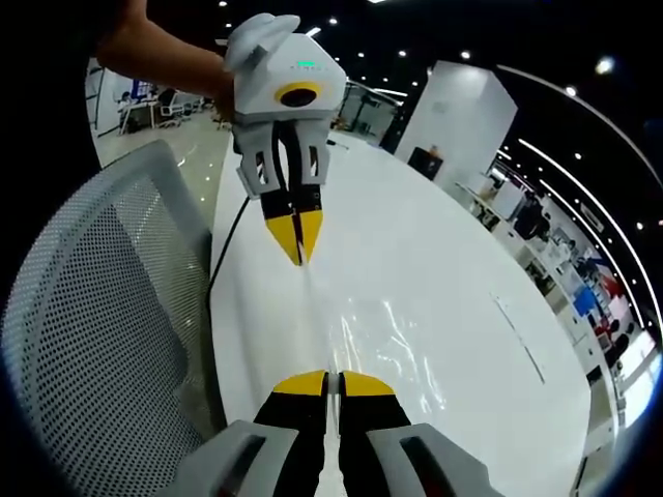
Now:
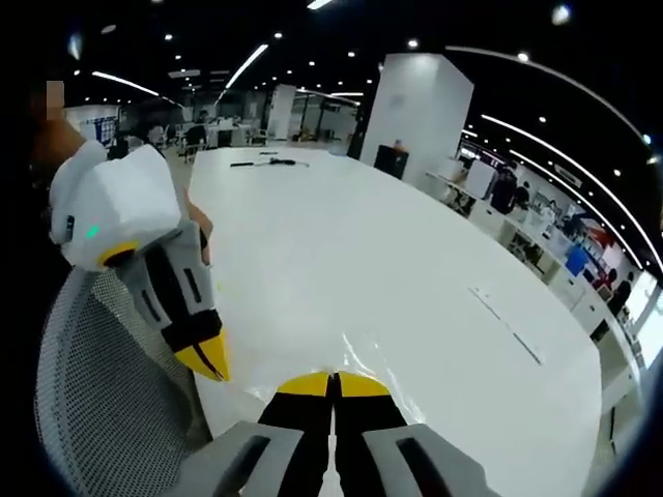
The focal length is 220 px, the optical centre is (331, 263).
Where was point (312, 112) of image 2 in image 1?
[352, 103]
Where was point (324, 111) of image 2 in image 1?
[365, 104]
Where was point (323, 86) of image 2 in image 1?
[368, 79]
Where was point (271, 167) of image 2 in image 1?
hidden
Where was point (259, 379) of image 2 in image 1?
[286, 339]
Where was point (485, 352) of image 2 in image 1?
[500, 358]
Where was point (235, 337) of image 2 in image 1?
[265, 290]
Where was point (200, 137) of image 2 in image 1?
hidden
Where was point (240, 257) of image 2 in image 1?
hidden
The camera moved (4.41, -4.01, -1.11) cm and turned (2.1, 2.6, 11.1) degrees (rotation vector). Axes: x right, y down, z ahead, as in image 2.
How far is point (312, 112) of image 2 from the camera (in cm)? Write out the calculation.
Match in image 1: (352, 103)
Lens distortion: too large to triangulate
Depth ≈ 473.7 cm
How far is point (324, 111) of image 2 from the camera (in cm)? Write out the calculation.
Match in image 1: (365, 104)
Lens distortion: too large to triangulate
Depth ≈ 470.6 cm
